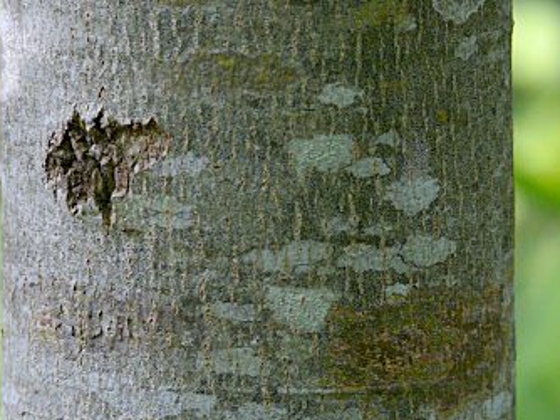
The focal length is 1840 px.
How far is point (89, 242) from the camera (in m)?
0.728
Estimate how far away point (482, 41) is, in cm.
74.6
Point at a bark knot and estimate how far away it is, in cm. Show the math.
Position in the image: (101, 160)
Endpoints: (52, 182), (163, 131)
Size in the image = √((163 - 52)² + (182 - 131)²) = 122 px
Actual size ≈ 4.8 cm
Distance from the camera = focal length · actual size / size in the image = 1840 · 4.8 / 122 = 72.4 cm
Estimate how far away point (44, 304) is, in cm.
74.4
